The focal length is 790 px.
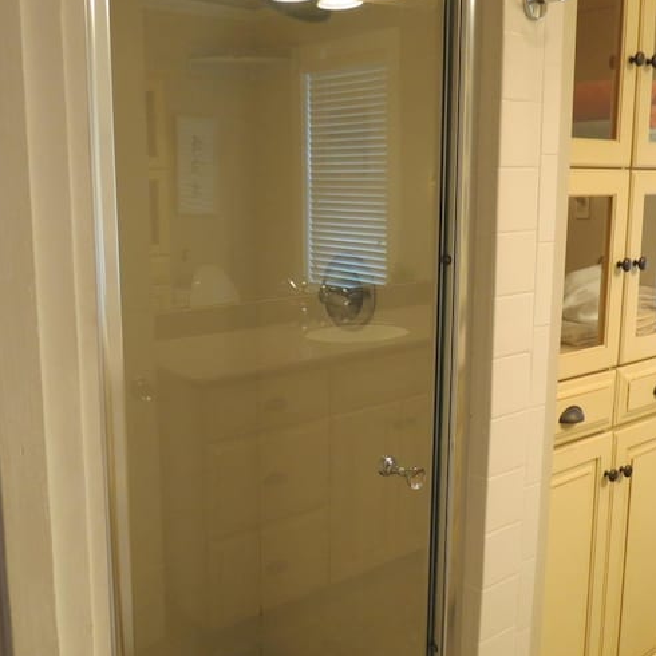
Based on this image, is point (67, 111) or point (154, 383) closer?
point (67, 111)

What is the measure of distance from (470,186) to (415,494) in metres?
0.66

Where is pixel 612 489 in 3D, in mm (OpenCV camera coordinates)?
(723, 410, 1991)

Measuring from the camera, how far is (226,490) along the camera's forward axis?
2.06m

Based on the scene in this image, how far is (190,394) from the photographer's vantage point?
193 cm

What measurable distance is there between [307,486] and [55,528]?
4.91 ft

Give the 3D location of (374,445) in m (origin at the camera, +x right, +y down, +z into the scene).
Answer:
(0.11, 0.27, 1.83)

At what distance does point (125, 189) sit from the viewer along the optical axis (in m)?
1.67

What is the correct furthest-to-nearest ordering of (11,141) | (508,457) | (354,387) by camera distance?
(354,387), (508,457), (11,141)

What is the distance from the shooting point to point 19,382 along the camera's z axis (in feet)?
1.75

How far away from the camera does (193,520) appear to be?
2.00m

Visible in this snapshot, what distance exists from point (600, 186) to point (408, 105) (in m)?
0.52

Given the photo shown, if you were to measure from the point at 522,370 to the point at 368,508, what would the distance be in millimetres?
539

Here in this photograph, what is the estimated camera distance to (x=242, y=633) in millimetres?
2154

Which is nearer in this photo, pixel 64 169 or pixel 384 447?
pixel 64 169

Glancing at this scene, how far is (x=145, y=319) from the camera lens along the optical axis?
5.84ft

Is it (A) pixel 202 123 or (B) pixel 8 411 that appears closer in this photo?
(B) pixel 8 411

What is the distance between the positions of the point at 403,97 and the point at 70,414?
1242 millimetres

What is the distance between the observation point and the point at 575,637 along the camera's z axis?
198 centimetres

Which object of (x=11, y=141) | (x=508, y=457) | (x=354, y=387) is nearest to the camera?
(x=11, y=141)

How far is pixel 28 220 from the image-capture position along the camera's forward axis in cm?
52

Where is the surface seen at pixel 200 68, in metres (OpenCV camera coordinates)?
(-0.29, -0.59, 1.81)

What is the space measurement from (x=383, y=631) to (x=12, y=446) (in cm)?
150
